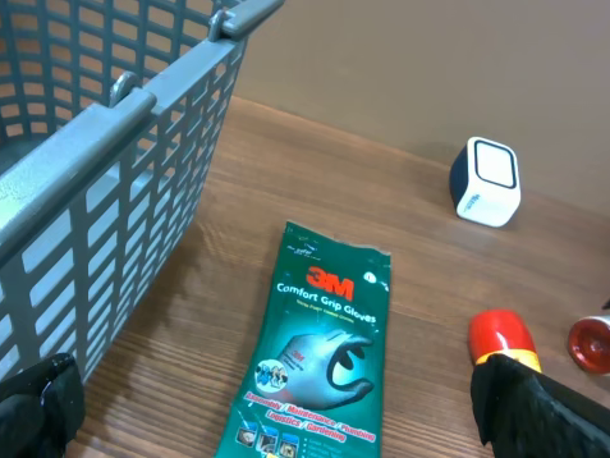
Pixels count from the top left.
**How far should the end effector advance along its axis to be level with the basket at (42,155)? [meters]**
0.041 meters

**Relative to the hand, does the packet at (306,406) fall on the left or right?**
Right

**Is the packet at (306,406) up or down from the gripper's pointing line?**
Down

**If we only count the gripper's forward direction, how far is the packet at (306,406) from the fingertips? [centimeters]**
18.2 centimeters

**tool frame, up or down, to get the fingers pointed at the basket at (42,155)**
Up

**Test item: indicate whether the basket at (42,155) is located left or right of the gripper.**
Left

